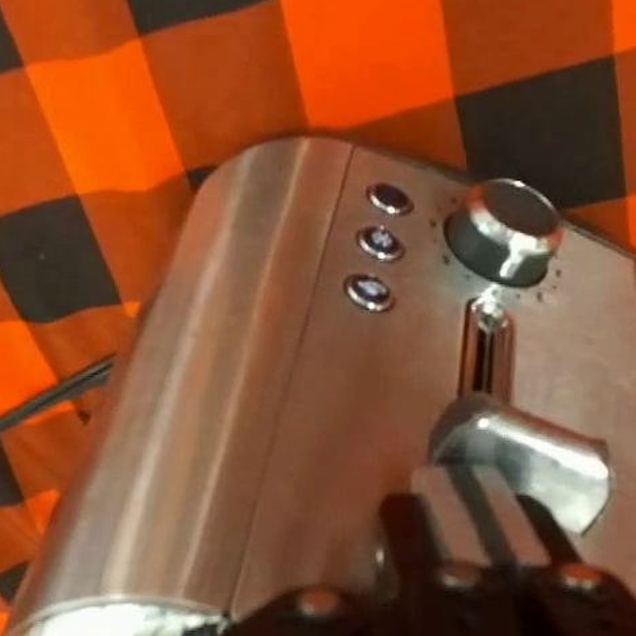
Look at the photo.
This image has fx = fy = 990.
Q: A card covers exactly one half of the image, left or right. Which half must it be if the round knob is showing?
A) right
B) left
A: B)
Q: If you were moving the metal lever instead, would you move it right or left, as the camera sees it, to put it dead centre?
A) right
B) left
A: B)
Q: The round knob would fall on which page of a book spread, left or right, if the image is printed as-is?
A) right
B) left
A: A)
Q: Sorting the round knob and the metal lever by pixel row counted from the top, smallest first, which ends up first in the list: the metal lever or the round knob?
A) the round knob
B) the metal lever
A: A)
